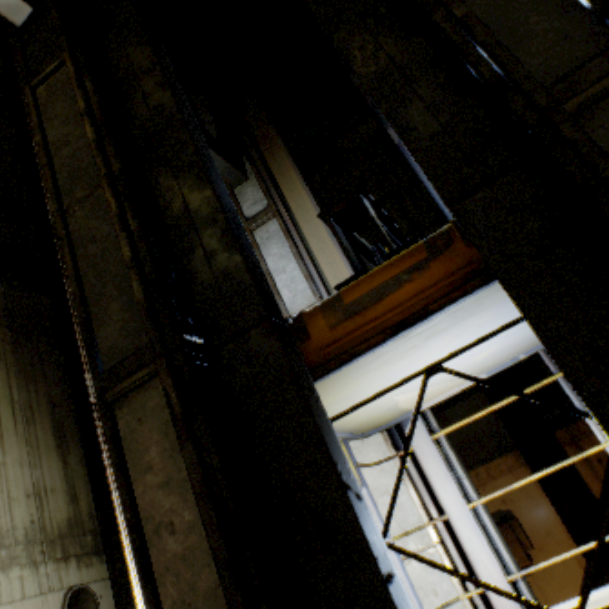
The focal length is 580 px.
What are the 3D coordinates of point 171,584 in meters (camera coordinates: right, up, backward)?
(-0.72, -1.46, -3.25)

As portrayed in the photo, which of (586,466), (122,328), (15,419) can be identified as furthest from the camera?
(15,419)

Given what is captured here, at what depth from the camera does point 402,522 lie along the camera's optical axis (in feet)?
22.3

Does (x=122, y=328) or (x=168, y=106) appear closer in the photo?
(x=122, y=328)

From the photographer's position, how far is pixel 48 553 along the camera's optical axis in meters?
9.99

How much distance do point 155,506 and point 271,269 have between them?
5021mm

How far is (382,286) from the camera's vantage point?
391cm

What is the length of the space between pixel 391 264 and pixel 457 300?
489 millimetres

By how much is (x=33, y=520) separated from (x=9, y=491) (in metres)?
0.65

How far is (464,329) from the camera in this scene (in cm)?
453

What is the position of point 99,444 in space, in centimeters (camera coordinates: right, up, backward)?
(-414, -272, -1169)

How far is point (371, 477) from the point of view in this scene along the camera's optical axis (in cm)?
703

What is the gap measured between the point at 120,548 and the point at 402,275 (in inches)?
368

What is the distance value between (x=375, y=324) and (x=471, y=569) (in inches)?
147

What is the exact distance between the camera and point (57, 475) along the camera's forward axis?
10.9 meters

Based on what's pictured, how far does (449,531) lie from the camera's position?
6502 mm

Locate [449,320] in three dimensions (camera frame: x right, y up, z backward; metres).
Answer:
(0.97, -0.08, -4.17)

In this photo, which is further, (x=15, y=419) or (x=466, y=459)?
(x=15, y=419)

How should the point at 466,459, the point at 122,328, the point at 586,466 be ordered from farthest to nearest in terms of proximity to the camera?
the point at 466,459, the point at 586,466, the point at 122,328

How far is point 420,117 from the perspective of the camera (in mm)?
3552

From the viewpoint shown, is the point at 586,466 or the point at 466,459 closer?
the point at 586,466

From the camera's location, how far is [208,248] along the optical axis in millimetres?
4005

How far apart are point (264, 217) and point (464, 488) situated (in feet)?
13.9
